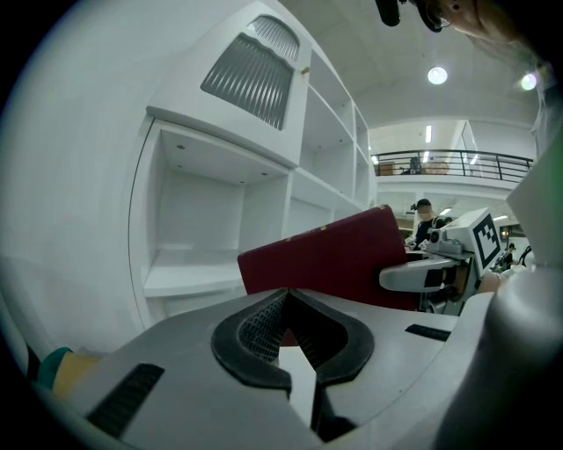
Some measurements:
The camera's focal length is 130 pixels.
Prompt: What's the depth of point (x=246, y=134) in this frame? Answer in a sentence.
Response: From the lens, point (x=246, y=134) is about 19.7 centimeters away.

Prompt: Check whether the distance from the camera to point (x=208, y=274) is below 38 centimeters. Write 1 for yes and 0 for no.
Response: 1

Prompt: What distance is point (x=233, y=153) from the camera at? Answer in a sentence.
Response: Point (x=233, y=153) appears at a camera distance of 21.1 centimeters.

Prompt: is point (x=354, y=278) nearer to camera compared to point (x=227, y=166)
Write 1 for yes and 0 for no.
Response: 1

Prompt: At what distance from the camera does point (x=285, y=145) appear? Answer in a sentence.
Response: The distance from the camera to point (x=285, y=145) is 25.5 centimeters.

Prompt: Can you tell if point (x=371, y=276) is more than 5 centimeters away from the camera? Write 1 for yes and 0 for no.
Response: 1

